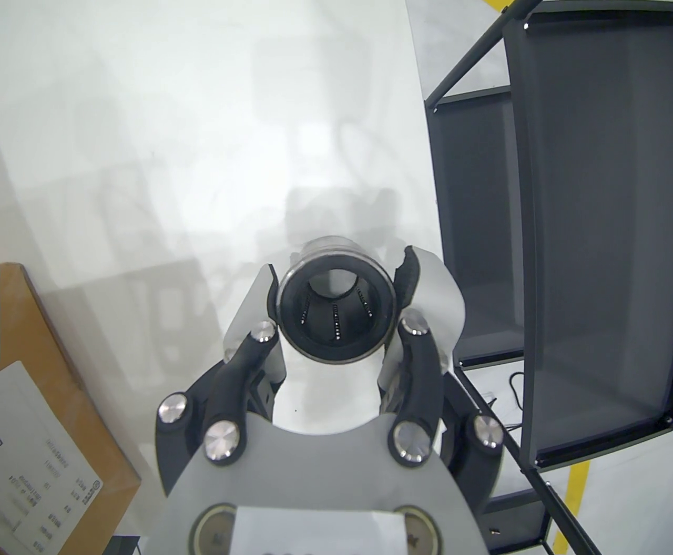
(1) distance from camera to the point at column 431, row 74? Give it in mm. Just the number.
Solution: 684
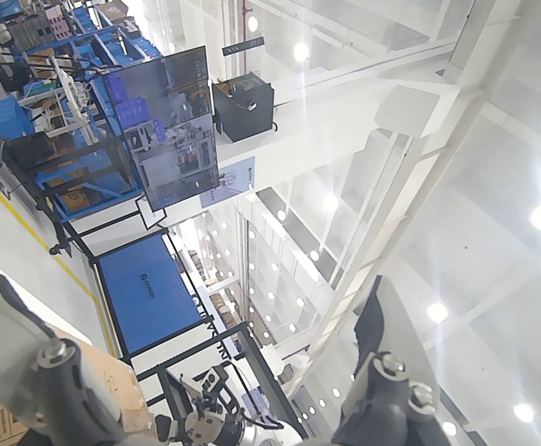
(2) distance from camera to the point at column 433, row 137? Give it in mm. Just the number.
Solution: 4810
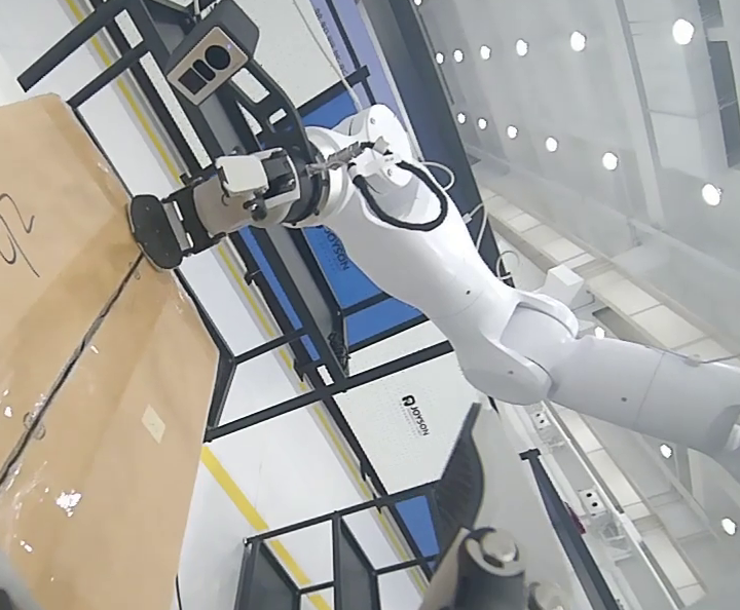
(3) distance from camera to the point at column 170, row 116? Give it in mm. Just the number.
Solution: 2787
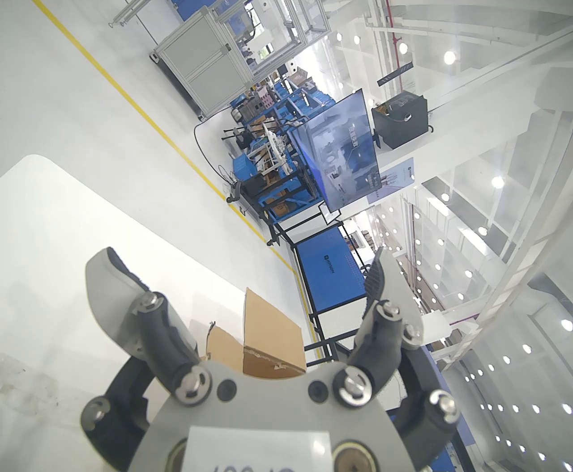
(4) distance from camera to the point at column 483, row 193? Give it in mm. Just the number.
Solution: 3921
